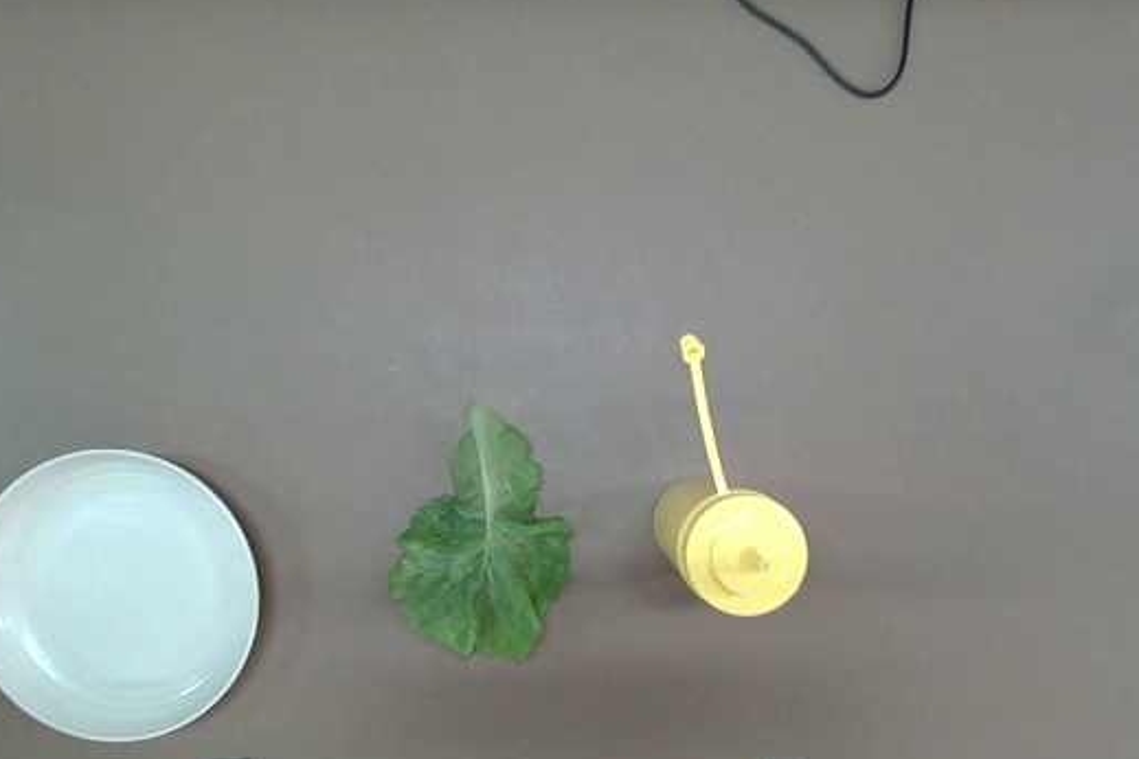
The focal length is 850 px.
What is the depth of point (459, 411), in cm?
58.5
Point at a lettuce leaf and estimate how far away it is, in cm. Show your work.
Location: (479, 575)
Edges: (439, 644), (537, 463)
Size in the image = sqrt((537 - 439)^2 + (644 - 463)^2) = 206 px
Actual size: about 14.2 cm
Depth = focal length * actual size / size in the image = 850 * 14.2 / 206 = 58.6 cm
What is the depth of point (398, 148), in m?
0.575
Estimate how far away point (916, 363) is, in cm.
58.2
